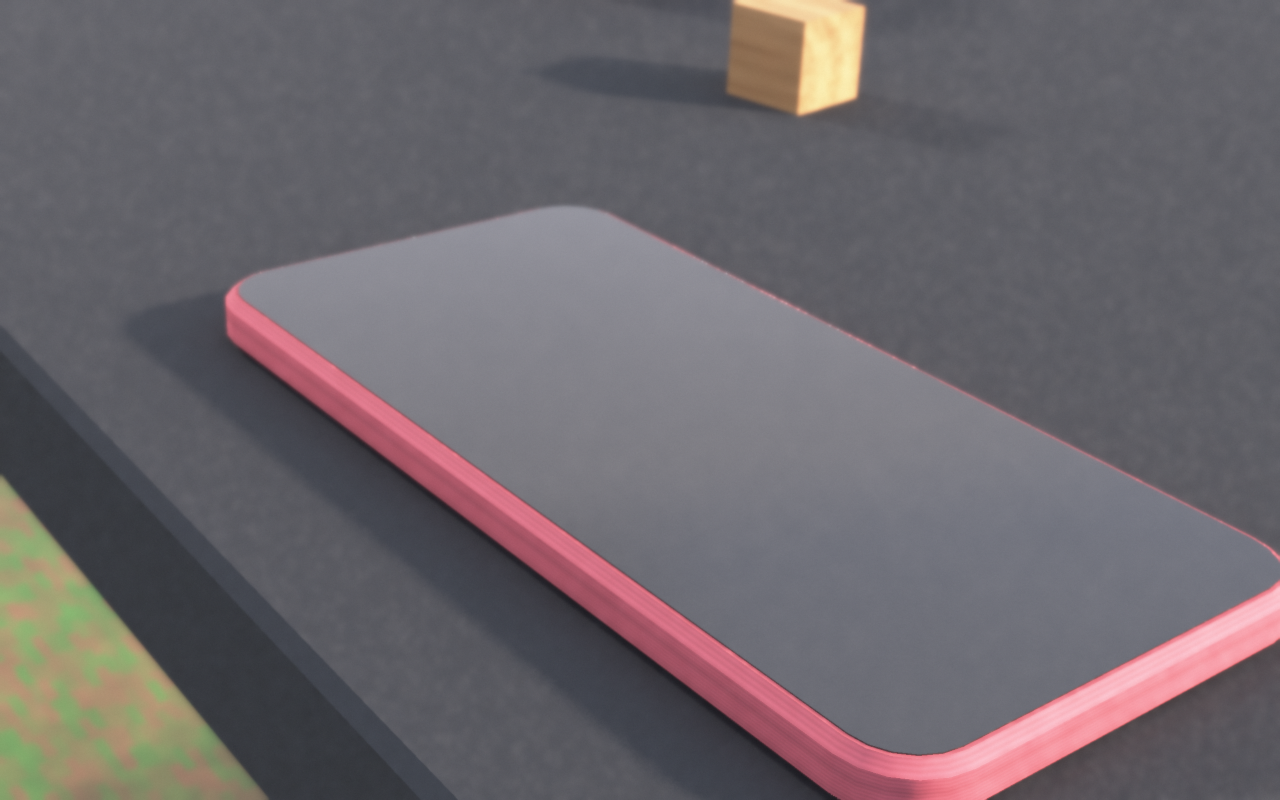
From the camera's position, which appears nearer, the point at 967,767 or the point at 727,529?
the point at 967,767

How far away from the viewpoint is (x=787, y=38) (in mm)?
400

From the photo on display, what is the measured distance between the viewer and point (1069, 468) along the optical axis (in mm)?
244

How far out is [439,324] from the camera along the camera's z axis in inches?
10.89

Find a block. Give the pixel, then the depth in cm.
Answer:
(795, 52), 40.0 cm

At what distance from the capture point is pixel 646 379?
0.862ft

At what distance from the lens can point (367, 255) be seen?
0.30 metres

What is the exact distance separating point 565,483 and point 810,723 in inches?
2.17

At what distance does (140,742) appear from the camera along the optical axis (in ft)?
4.34

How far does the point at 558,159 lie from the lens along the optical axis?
1.217 ft

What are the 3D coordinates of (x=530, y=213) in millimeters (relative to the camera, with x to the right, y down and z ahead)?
(-19, -32, 320)

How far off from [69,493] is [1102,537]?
14.9cm

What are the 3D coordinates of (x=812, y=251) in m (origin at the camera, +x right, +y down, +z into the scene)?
(0.031, -0.027, 0.332)

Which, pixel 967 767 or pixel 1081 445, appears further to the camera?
pixel 1081 445

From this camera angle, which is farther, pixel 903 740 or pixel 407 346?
pixel 407 346

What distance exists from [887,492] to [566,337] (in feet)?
0.20

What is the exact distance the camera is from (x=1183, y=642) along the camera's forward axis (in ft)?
0.69

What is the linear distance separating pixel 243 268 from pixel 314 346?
0.05 metres
